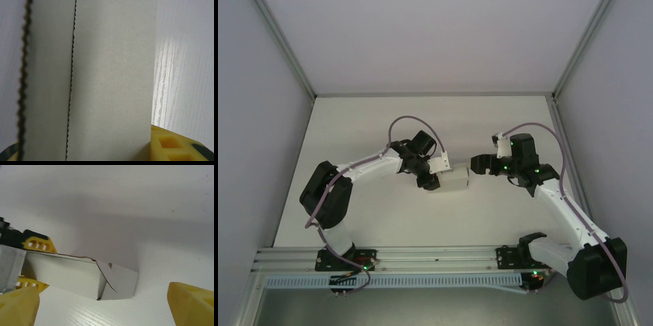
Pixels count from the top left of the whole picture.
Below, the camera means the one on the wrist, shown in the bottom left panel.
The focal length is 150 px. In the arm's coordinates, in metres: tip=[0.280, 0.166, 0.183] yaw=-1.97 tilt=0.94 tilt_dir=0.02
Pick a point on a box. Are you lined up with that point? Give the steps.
Box: at (79, 274)
Going straight down, the gripper lands at: (155, 290)
Error right in the picture ≈ -0.051 m
Error up in the picture ≈ 0.014 m
Picture right, in the arm's axes = (cos(yaw), sin(yaw)) = (cos(-1.97), sin(-1.97)) = (-0.389, -0.921)
Picture up, in the arm's axes = (-sin(yaw), cos(yaw)) = (0.921, -0.389)
Move = error right × picture right + error up × picture up = -0.051 × (-0.389, -0.921) + 0.014 × (0.921, -0.389) = (0.033, 0.042) m
New position = tip + move = (0.280, 0.166) + (0.033, 0.042) = (0.313, 0.208) m
Distance to move = √(0.033² + 0.042²) = 0.053 m
Lined up (within 0.02 m)? 0.053 ≥ 0.02, so no
